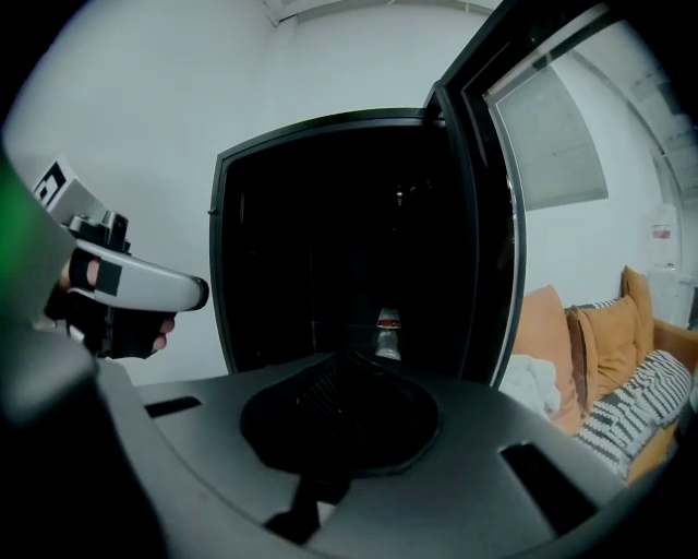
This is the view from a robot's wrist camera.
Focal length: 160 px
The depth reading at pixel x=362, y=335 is 44cm.
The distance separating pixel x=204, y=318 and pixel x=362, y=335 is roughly 56cm.
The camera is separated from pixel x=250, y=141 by 19cm.
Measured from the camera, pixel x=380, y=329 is 29cm away.
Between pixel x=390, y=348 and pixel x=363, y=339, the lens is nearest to pixel x=390, y=348.
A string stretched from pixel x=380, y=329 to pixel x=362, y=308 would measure 16cm.
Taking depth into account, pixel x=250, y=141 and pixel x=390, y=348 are 38cm apart.
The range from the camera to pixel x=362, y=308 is 45cm.
